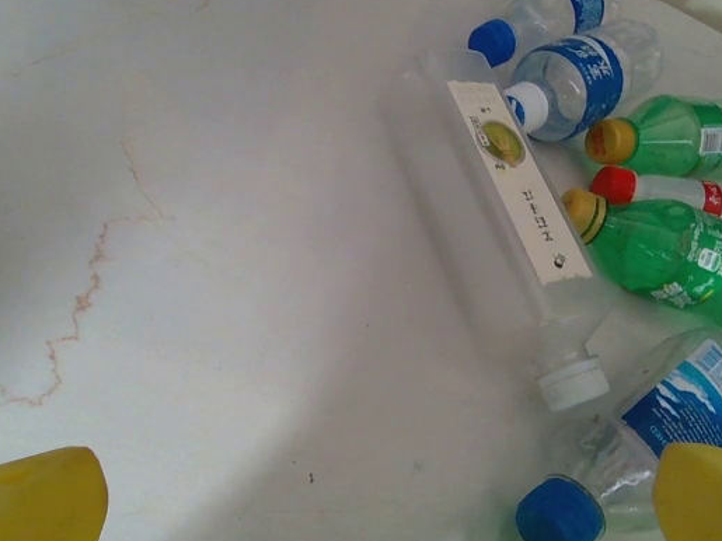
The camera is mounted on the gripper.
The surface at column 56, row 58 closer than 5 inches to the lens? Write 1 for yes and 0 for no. 0
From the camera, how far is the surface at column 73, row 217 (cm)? 25.1 centimetres.
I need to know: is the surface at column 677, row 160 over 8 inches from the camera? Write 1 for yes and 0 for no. 1
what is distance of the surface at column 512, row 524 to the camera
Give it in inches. 10.0 inches.
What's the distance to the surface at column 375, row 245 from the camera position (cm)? 30.0 centimetres.
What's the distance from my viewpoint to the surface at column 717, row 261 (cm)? 30.8 centimetres.
